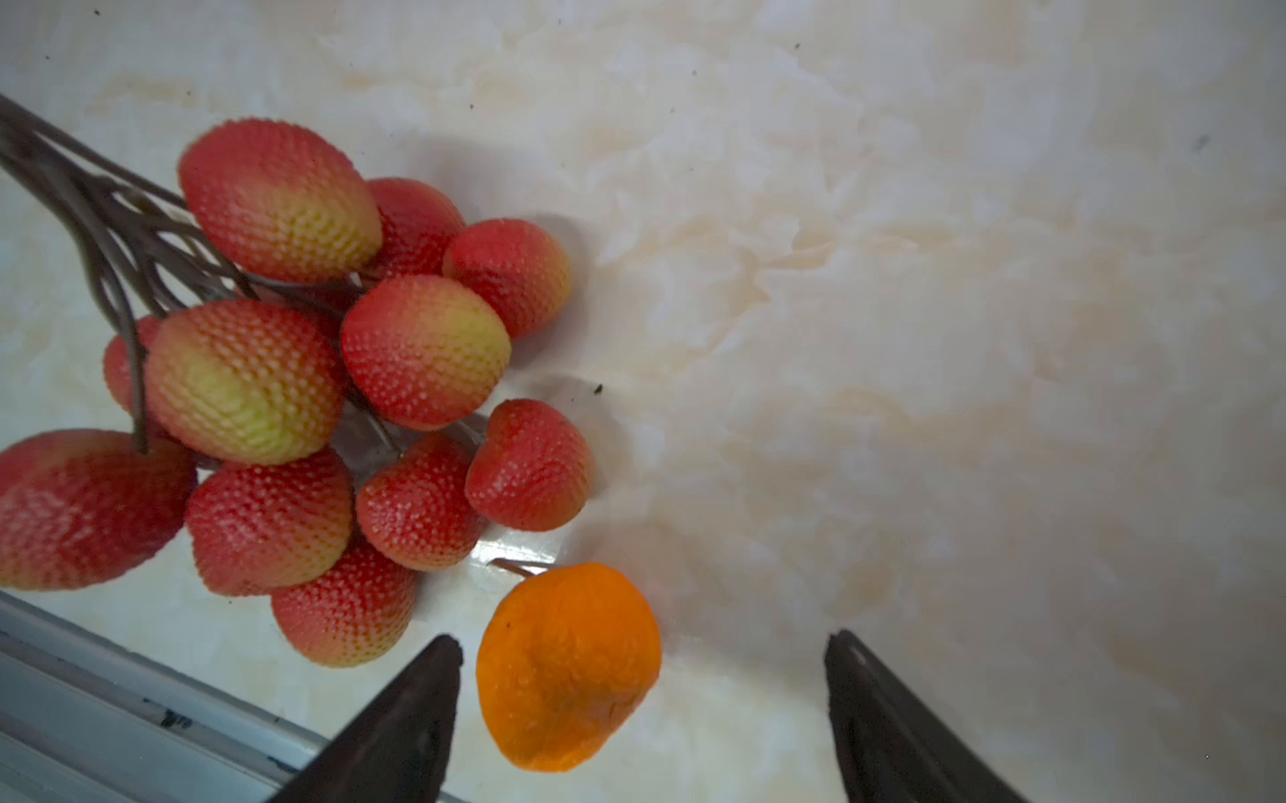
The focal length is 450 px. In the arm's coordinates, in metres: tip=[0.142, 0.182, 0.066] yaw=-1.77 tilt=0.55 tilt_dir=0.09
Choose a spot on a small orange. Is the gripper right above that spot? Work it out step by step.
Small orange: pixel (569, 654)
Going straight down, the gripper lands at: (663, 570)
Offset right in the picture ≈ -0.020 m
Offset up in the picture ≈ -0.008 m
Picture right, in the arm's axes = (cos(yaw), sin(yaw)) = (cos(-1.77), sin(-1.77)) = (-0.198, -0.980)
Picture up, in the arm's axes = (-sin(yaw), cos(yaw)) = (0.980, -0.198)
Move = offset right · picture right + offset up · picture up = -0.020 · (-0.198, -0.980) + (-0.008) · (0.980, -0.198) = (-0.004, 0.021) m
Target = tip + move = (0.142, 0.182) + (-0.004, 0.021) = (0.138, 0.203) m
Length of the move = √((-0.004)² + 0.021²) = 0.021 m
Lined up (within 0.02 m)? 0.021 ≥ 0.02, so no
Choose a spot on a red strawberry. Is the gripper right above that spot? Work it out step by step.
Red strawberry: pixel (533, 464)
Going straight down, the gripper lands at: (663, 570)
Offset right in the picture ≈ -0.033 m
Offset up in the picture ≈ 0.036 m
Picture right, in the arm's axes = (cos(yaw), sin(yaw)) = (cos(-1.77), sin(-1.77)) = (-0.198, -0.980)
Picture up, in the arm's axes = (-sin(yaw), cos(yaw)) = (0.980, -0.198)
Move = offset right · picture right + offset up · picture up = -0.033 · (-0.198, -0.980) + 0.036 · (0.980, -0.198) = (0.042, 0.025) m
Target = tip + move = (0.142, 0.182) + (0.042, 0.025) = (0.184, 0.207) m
Length of the move = √(0.042² + 0.025²) = 0.049 m
Lined up (within 0.02 m)? 0.049 ≥ 0.02, so no
